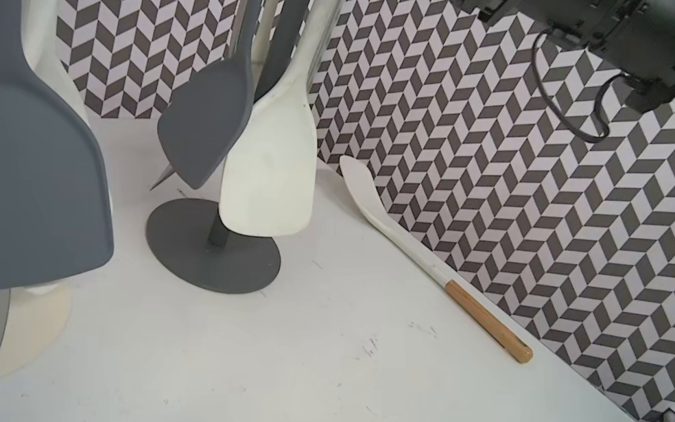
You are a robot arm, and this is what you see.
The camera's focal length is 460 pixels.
**Tell me by how much pixel (206, 42) is farther from the camera than pixel (309, 173). No need to be exact.**
0.23 meters

**Length of the straight line joining pixel (547, 91) and pixel (138, 81)? No need to be exact.**
0.54 meters

**Judge whether pixel (58, 265) lies more than 0.1 meters away from the camera. Reply YES or NO.**
YES

**Which is farther out, pixel (446, 18) or pixel (138, 81)?**
pixel (446, 18)

**distance from pixel (206, 42) to pixel (309, 173)? No need to be exact.**
0.34 meters

**Is distance camera to pixel (663, 417) smaller than 0.3 meters? Reply YES or NO.**
NO

